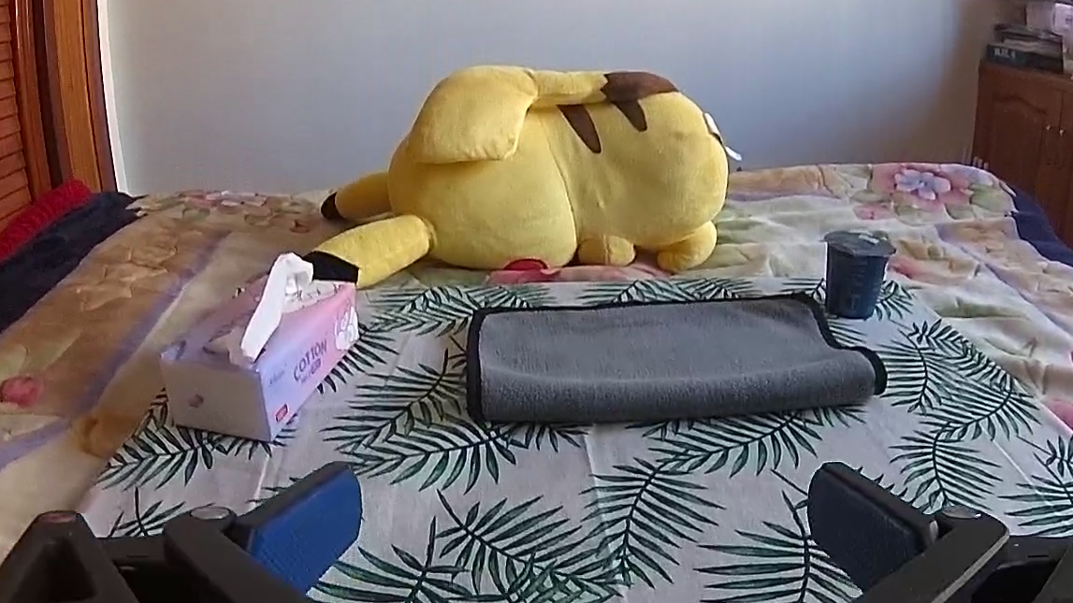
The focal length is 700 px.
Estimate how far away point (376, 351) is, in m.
0.529
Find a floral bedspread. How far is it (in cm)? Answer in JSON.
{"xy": [1001, 275], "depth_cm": 76.4}
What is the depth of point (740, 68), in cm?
168.9
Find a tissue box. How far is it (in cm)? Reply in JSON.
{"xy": [268, 362], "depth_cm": 40.2}
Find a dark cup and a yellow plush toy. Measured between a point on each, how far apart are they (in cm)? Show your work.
Dark cup: pixel (856, 274), depth ≈ 58.7 cm
Yellow plush toy: pixel (565, 170), depth ≈ 73.7 cm
Difference across the image ≈ 28.7 cm
Depth difference = 73.7 - 58.7 = 15.0 cm
Straight-line distance = √(difference across the image² + depth difference²) = √(28.7² + 15.0²) = 32.4 cm
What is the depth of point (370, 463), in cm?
38.9
